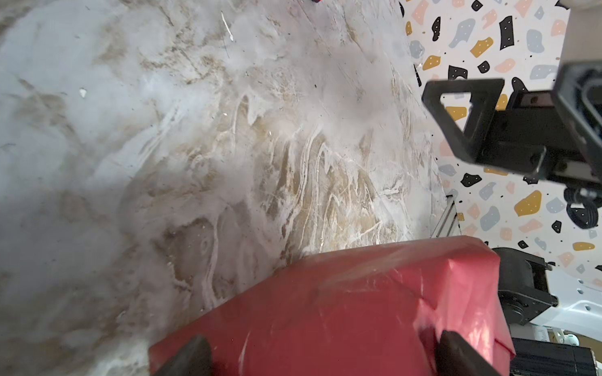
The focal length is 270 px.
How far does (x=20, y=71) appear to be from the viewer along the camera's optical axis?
12.6cm

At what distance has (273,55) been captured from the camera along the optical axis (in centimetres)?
24.3

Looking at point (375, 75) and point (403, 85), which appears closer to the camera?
point (375, 75)

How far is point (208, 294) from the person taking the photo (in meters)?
0.165

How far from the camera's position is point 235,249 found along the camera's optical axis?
0.183 metres

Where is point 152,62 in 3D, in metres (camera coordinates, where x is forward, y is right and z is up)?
(0.166, -0.084, 0.066)

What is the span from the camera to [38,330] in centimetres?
11.4

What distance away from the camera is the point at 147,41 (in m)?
0.166

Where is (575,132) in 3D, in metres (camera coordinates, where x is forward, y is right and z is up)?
(0.118, 0.130, 0.024)

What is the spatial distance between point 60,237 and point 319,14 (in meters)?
0.301

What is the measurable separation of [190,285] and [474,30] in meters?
0.686

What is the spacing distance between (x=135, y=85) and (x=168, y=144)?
1.25 inches

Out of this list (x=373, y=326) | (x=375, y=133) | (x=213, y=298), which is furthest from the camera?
(x=375, y=133)

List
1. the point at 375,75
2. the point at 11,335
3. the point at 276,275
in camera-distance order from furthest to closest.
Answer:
the point at 375,75 > the point at 276,275 > the point at 11,335

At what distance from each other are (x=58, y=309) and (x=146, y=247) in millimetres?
39

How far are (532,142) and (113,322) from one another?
0.280 metres

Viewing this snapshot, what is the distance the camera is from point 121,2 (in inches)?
6.28

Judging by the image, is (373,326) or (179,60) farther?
(179,60)

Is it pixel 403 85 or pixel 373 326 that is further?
pixel 403 85

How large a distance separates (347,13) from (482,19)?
14.68 inches

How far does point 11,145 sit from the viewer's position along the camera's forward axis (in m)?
0.119

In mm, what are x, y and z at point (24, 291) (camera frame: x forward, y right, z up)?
(114, -106, -38)

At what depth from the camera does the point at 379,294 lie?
0.292 ft
